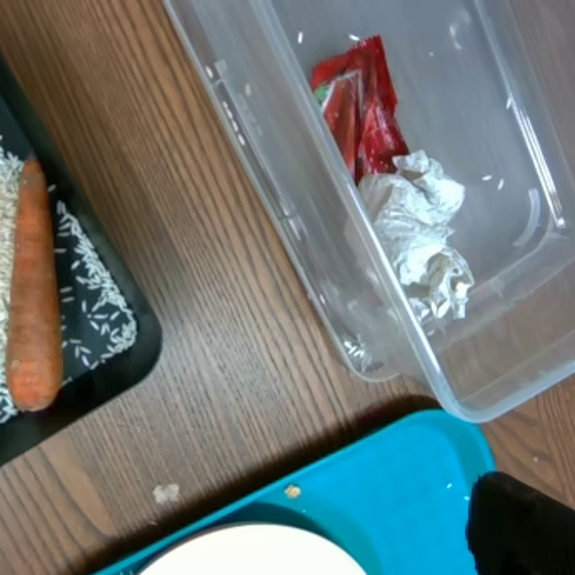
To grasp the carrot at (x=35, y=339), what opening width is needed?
2.1 centimeters
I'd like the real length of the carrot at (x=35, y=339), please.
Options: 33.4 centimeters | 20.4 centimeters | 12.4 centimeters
12.4 centimeters
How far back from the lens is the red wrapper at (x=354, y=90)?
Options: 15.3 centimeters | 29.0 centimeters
29.0 centimeters
